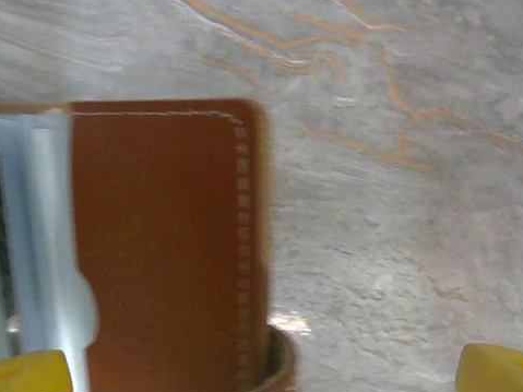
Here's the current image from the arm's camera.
### What's the offset between my fingertips and the wallet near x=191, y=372, per axis of my own frame, in cm? A rough figure will do. Say it as you would aloud.
Two centimetres to the left, one centimetre down and one centimetre forward

